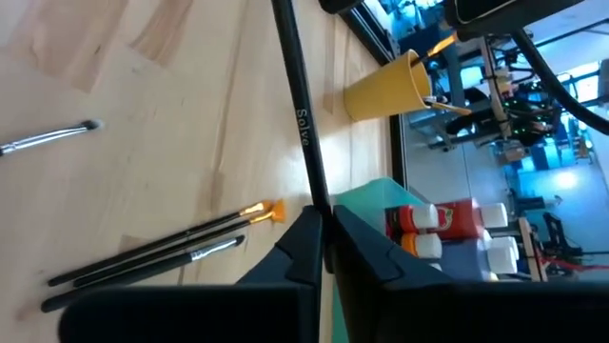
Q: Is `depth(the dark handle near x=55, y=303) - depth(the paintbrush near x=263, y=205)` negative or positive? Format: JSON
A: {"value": "negative"}
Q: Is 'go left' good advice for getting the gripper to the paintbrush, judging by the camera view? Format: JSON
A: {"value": "yes"}
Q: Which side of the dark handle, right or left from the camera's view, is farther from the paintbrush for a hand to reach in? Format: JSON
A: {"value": "left"}
